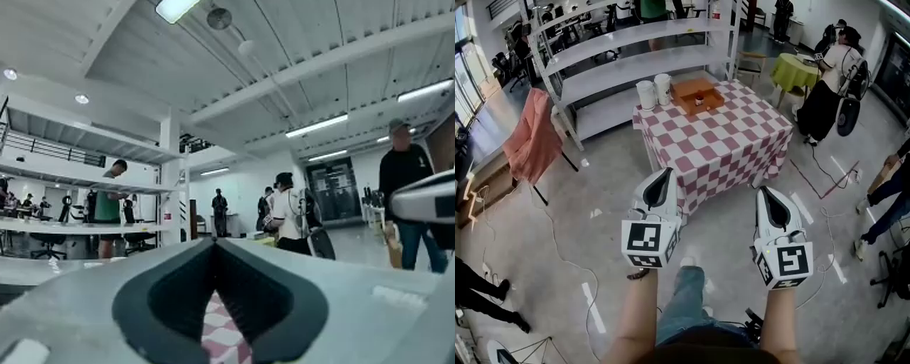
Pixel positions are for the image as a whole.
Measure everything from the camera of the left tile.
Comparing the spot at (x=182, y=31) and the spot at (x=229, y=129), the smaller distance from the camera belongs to the spot at (x=182, y=31).
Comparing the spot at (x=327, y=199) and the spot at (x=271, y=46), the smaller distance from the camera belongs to the spot at (x=271, y=46).
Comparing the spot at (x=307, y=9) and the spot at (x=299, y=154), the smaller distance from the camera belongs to the spot at (x=307, y=9).
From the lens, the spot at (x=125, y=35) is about 4 feet away.
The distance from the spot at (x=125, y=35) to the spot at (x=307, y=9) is 6 feet.
